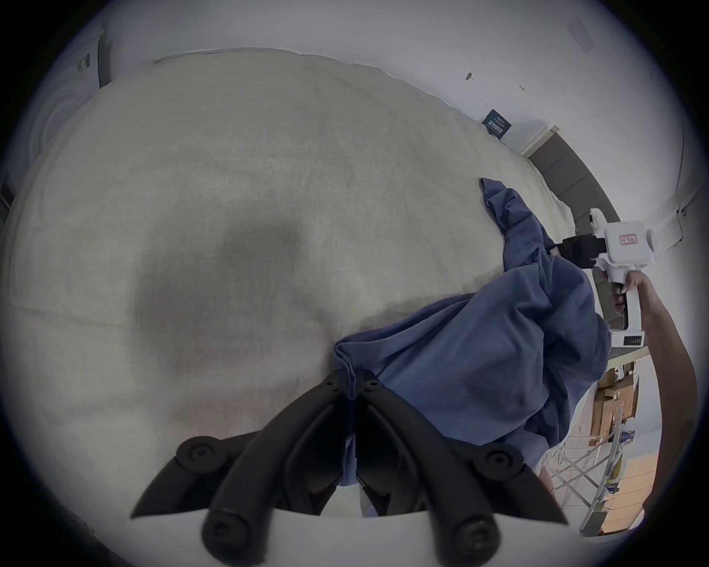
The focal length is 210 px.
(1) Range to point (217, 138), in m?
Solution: 0.136m, roughly.
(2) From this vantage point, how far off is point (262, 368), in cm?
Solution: It's 9.9cm away.
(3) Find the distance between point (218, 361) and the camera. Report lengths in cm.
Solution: Approximately 9.1cm.
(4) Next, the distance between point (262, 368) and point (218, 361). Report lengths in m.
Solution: 0.025m
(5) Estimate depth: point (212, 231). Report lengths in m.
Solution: Looks like 0.112m.
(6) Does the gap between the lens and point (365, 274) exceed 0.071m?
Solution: yes
